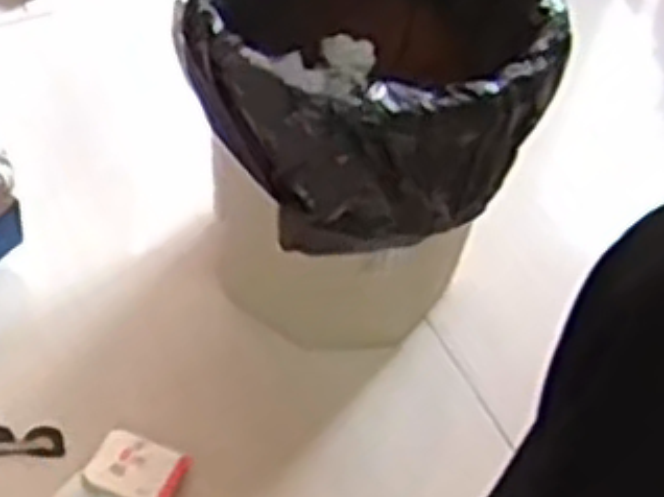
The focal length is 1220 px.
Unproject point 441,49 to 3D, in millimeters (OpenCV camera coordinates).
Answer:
(80, -146, 892)

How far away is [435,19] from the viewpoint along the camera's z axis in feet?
2.899

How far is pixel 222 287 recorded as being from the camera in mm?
947

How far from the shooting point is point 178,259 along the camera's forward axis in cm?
94.4

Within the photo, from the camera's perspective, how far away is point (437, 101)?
2.331 ft

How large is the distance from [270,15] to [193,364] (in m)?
0.282

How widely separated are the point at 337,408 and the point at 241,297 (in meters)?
0.111

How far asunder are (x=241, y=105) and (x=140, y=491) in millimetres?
275

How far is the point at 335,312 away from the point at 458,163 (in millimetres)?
223

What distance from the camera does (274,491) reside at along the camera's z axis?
0.940 m

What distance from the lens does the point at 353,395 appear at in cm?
94.4

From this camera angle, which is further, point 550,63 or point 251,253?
point 251,253

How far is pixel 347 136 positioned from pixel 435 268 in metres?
0.241

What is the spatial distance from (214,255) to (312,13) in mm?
204

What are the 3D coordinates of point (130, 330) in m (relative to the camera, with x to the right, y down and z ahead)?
(-0.156, 0.064, 0.946)

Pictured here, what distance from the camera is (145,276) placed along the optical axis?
947 millimetres

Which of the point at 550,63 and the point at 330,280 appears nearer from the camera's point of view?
the point at 550,63

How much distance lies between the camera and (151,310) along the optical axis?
3.112ft

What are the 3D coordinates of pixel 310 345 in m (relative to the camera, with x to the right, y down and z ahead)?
(-0.017, 0.074, 0.948)

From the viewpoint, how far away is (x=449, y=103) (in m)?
0.711
